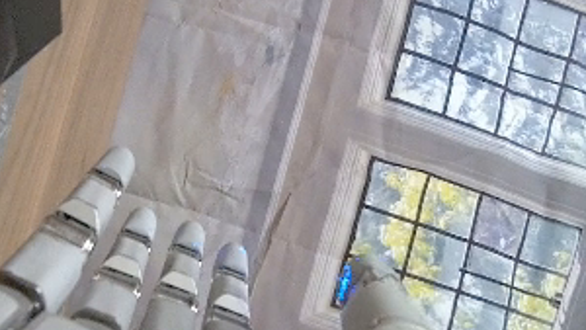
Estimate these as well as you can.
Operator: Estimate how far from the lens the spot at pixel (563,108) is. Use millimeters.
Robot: 622 millimeters
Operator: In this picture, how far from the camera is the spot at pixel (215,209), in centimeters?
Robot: 48.9 centimeters
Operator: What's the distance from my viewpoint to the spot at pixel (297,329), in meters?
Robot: 0.481 meters
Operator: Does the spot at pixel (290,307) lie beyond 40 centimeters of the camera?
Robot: yes
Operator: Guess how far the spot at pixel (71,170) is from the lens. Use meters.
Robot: 0.354 meters
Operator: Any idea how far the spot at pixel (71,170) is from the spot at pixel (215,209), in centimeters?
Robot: 17.7 centimeters
